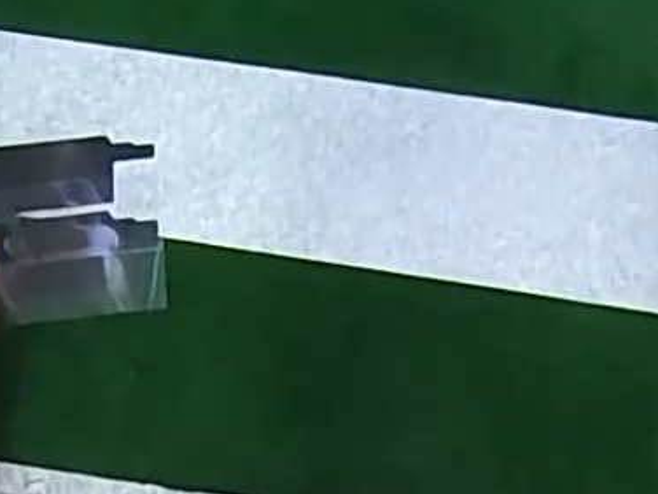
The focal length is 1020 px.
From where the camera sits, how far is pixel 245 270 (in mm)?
235

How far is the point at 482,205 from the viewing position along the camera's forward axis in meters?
0.242

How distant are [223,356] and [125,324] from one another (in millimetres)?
24

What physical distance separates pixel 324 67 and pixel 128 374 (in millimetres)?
92

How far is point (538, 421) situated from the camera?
21.7 cm

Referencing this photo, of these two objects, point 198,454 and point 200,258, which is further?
point 200,258

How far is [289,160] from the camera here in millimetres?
248

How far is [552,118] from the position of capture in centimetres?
25.3

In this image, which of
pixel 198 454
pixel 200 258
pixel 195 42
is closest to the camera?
pixel 198 454

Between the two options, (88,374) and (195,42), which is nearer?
(88,374)

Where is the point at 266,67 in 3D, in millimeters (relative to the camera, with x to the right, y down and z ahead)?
(-16, -46, 260)

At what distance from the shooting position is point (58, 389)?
0.732 ft

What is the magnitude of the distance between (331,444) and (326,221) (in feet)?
0.176

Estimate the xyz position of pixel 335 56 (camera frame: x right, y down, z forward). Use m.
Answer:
(0.002, -0.049, 0.262)

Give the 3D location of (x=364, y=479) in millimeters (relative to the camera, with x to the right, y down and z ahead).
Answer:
(8, 49, 213)

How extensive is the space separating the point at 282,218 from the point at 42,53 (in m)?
0.079

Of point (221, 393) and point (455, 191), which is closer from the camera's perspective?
point (221, 393)

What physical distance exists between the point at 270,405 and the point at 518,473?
0.055 metres

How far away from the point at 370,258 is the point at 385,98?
0.146ft

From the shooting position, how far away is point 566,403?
0.219 m

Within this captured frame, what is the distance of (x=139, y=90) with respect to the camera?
258 mm

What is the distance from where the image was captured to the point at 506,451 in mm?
215

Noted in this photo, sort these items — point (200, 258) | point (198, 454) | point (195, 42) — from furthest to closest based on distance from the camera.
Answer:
point (195, 42) > point (200, 258) > point (198, 454)
